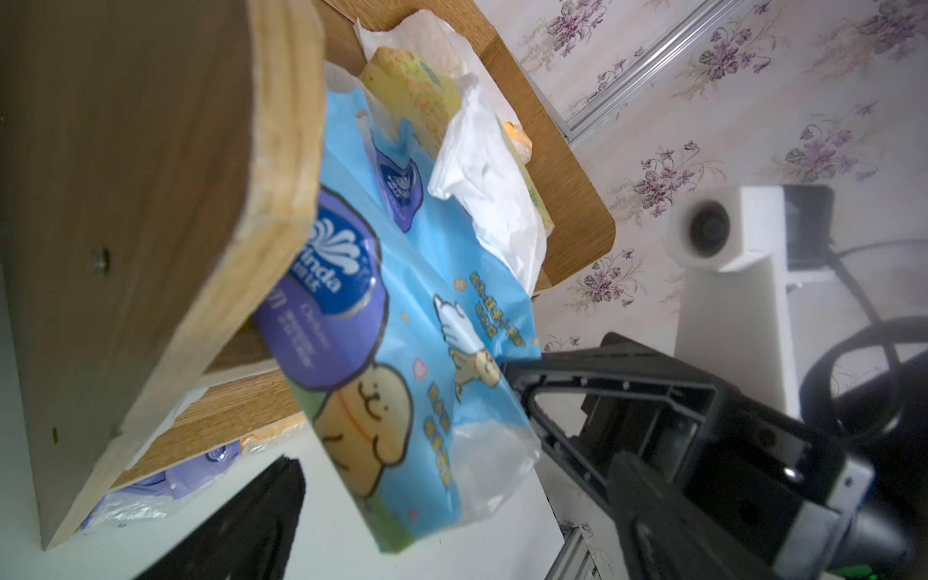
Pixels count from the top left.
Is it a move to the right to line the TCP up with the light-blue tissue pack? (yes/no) no
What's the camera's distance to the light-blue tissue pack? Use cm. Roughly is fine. 8 cm
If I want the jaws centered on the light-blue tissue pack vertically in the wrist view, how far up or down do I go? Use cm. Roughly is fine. 5 cm up
